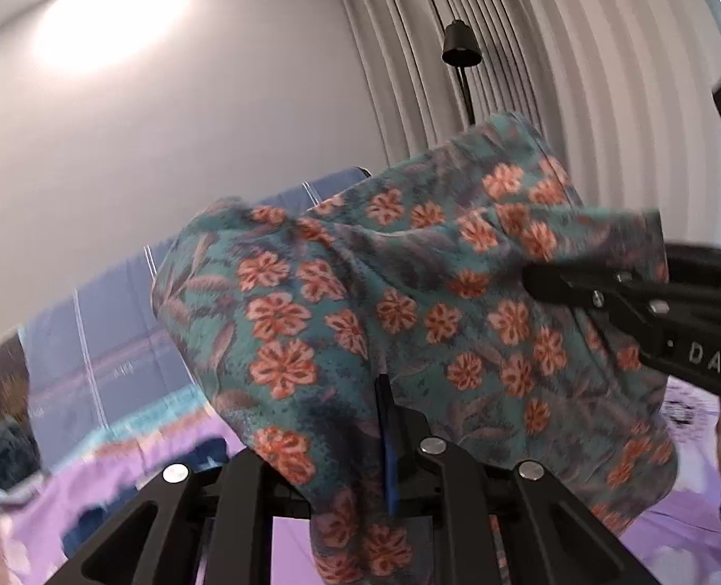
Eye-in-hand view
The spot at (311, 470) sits 7.1 centimeters from the camera.
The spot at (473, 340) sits 13.5 centimeters from the camera.
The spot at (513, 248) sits 12.8 centimeters from the camera.
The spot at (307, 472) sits 7.0 centimeters from the camera.
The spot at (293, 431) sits 7.6 centimeters from the camera.
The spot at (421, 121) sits 125.9 centimeters from the camera.
